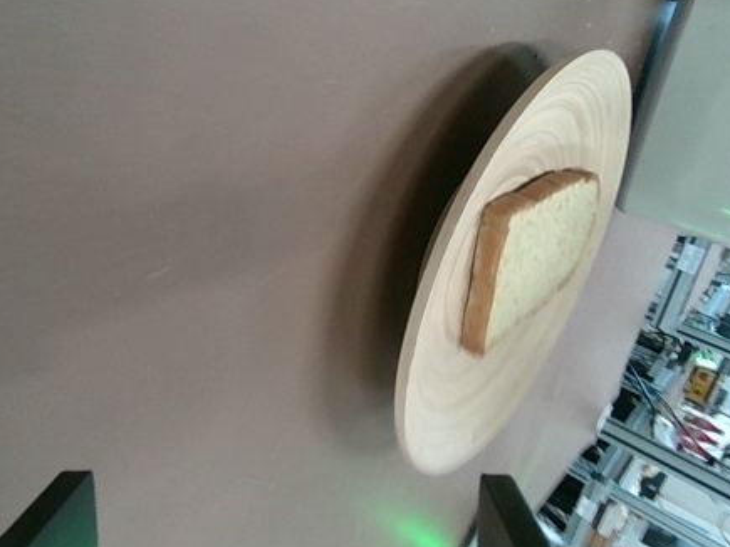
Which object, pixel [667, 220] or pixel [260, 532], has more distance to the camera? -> Pixel [667, 220].
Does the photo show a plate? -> Yes.
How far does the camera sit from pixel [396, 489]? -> 51.7 centimeters.
